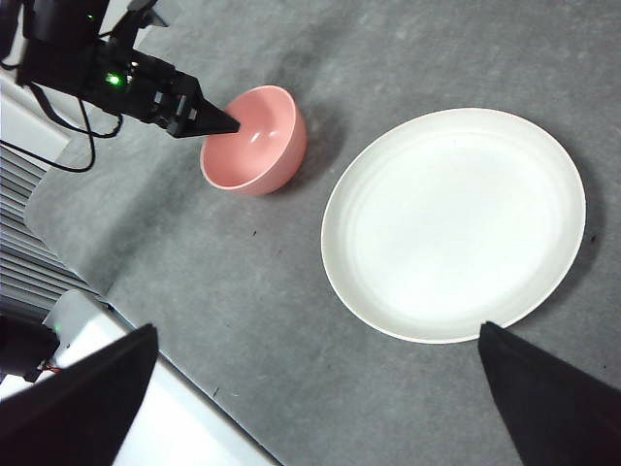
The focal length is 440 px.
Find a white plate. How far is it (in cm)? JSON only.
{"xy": [453, 227], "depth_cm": 35.5}
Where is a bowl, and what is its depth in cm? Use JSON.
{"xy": [253, 160], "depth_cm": 49.0}
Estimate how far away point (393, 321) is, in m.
0.340
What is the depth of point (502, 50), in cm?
40.6
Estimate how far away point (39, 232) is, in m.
0.671
